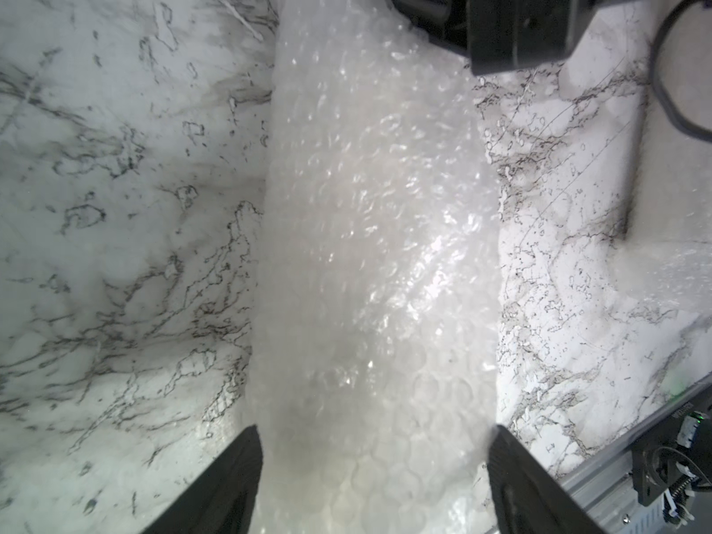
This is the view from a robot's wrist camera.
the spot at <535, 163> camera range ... 22 cm
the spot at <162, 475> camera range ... 14 cm
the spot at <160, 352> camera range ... 14 cm
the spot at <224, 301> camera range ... 15 cm
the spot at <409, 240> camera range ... 9 cm
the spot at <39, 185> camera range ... 12 cm
